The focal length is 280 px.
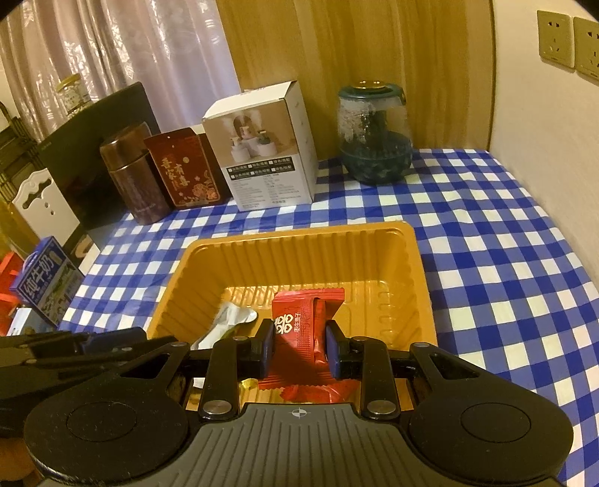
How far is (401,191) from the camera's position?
1.412 feet

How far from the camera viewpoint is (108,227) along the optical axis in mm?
791

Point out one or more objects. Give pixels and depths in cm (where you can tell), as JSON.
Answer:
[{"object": "blue milk carton", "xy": [45, 281]}, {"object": "red snack packet", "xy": [296, 333], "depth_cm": 13.3}]

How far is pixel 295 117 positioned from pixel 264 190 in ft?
0.431

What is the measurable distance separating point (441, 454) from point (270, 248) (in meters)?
0.293

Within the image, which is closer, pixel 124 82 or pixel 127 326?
pixel 127 326

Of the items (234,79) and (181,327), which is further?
(234,79)

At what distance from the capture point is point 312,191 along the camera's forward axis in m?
0.457

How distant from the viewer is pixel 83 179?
65.3cm

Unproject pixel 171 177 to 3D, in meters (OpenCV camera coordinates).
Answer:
(-0.238, -0.153, 0.471)

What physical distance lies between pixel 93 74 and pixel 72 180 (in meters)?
0.892

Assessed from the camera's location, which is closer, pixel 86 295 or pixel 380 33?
pixel 380 33

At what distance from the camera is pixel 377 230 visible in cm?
28.7

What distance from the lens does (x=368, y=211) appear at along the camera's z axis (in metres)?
0.412

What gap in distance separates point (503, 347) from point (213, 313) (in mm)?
340

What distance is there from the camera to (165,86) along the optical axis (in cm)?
111.4

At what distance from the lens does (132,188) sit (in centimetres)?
46.3

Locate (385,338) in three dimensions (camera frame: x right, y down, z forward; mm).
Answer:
(88, 80, 267)
